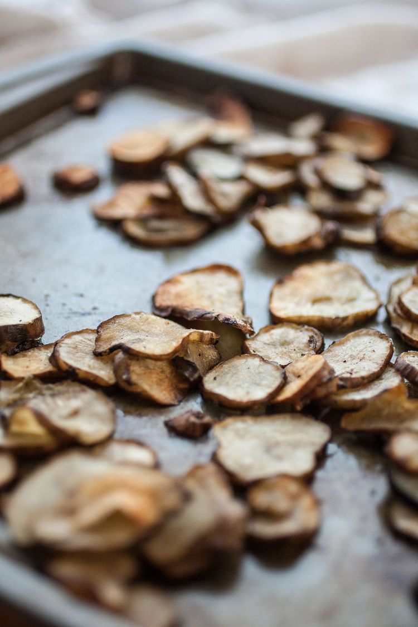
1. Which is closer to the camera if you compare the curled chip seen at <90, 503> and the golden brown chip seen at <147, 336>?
The curled chip is the nearer one.
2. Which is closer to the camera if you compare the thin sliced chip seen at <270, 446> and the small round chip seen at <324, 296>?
The thin sliced chip is the nearer one.
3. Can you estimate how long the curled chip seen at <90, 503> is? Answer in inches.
around 2.0 inches
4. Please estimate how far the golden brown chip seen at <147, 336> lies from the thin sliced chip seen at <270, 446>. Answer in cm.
Looks like 6.3 centimetres.
